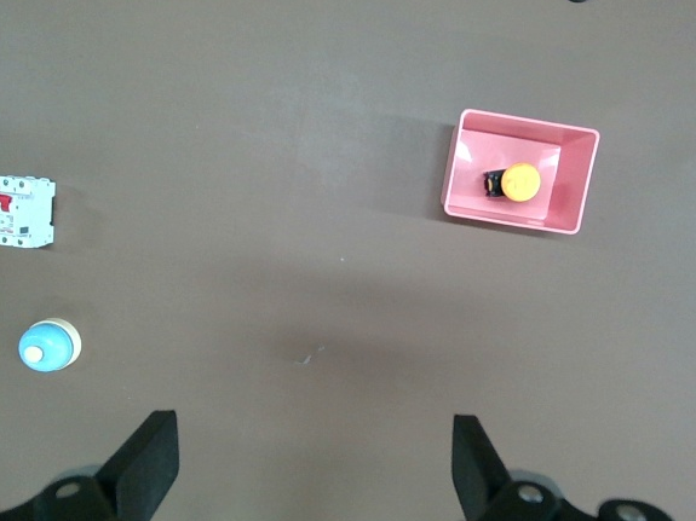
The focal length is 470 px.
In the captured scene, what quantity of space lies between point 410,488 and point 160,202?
484mm

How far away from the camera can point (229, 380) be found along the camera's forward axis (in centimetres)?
59.3

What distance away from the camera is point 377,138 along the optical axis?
0.545m

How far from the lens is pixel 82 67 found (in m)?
0.536

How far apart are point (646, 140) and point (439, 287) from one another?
0.297 meters

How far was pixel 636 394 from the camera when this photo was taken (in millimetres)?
590

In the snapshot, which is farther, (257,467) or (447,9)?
(257,467)

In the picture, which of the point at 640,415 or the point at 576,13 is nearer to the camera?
the point at 576,13

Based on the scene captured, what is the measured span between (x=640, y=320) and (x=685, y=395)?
119mm

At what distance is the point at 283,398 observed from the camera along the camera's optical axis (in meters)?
0.596

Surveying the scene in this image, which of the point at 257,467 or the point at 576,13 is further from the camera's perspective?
the point at 257,467

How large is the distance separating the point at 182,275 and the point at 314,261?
0.162 m

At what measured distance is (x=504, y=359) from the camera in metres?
0.585

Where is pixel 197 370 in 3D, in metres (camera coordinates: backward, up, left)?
(-0.592, -0.139, 0.189)

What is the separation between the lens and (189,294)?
1.891 feet

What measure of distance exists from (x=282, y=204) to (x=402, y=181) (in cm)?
14.5

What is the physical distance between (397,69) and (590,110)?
0.751 feet

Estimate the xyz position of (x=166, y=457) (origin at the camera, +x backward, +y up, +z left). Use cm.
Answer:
(-14.3, -6.0, 5.5)

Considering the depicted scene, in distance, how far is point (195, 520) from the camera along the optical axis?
2.051 feet

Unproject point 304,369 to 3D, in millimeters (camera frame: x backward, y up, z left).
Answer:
(-590, -137, 55)

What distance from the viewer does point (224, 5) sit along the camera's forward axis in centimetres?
52.4
